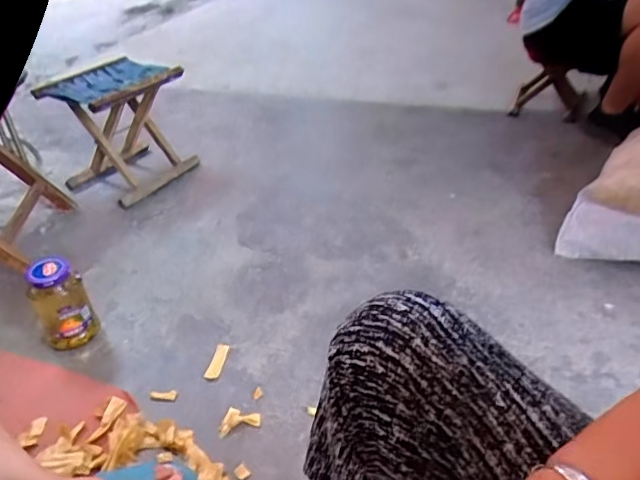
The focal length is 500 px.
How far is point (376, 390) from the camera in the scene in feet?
1.149

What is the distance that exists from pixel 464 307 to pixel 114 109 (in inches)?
40.16

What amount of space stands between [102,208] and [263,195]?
44.0 cm

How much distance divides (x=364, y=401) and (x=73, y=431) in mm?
676

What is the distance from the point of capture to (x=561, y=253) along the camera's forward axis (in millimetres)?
1260

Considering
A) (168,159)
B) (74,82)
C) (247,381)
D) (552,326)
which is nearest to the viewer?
(247,381)

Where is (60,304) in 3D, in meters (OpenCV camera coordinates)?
(-0.482, 0.120, 0.931)

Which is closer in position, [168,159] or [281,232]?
[281,232]

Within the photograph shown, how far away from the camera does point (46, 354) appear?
98.8cm

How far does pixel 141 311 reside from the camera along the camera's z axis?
42.82 inches

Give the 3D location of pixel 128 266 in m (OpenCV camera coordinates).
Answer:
(-0.456, 0.062, 1.194)

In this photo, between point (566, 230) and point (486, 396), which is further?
point (566, 230)

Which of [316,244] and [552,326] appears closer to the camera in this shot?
[552,326]

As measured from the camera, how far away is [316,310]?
105.1cm

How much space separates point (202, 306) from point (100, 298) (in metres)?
0.240

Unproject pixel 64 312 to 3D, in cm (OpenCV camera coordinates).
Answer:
(-47.8, 13.6, 93.9)

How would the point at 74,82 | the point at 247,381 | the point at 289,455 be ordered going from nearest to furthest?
1. the point at 289,455
2. the point at 247,381
3. the point at 74,82

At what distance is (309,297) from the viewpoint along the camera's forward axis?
43.00 inches

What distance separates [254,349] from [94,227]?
62.7cm

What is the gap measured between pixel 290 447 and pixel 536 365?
1.607 ft

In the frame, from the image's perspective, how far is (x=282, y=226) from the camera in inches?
50.74

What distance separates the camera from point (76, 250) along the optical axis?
1.283 m

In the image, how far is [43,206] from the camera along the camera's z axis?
1.426 meters
